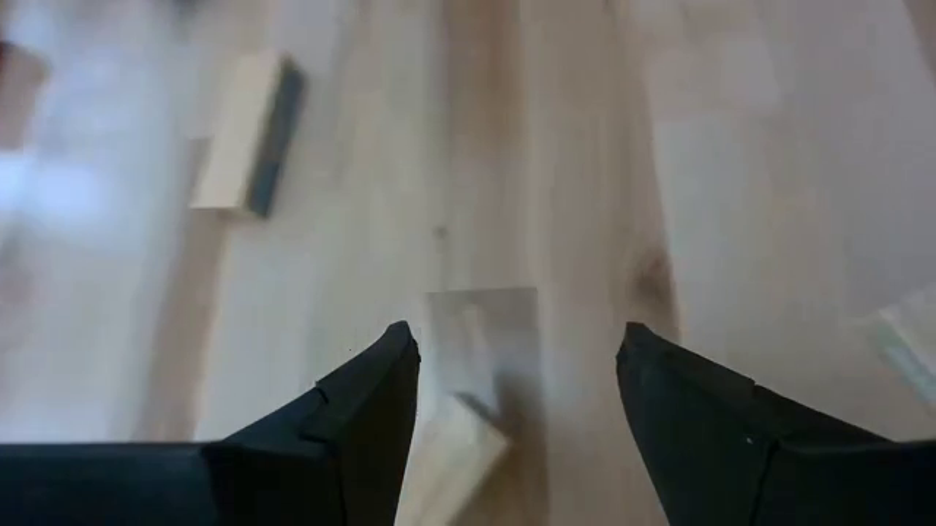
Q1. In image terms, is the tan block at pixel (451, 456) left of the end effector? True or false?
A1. True

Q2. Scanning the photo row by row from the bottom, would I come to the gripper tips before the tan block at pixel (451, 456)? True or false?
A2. False

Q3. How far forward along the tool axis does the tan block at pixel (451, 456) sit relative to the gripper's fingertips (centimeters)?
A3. 1.2

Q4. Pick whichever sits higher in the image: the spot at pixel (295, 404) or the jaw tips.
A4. The jaw tips

